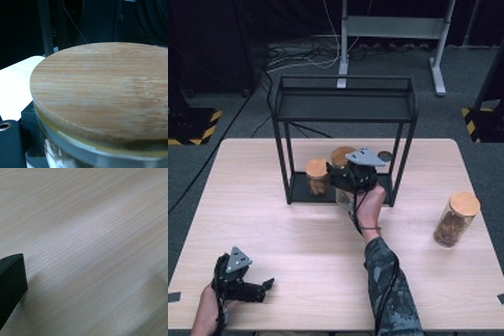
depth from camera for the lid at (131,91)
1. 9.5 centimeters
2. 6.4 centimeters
2.
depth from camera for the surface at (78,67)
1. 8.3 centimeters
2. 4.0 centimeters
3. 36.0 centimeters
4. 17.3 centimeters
1.
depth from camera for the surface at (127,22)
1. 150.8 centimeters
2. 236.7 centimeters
1.
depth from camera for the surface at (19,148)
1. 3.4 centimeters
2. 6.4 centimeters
2.
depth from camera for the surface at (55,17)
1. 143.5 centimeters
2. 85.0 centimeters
1.
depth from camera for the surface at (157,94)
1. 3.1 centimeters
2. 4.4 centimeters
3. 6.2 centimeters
3.
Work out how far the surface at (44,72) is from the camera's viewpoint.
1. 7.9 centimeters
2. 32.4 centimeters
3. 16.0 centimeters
1.
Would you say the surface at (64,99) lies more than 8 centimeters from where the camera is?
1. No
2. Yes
1.
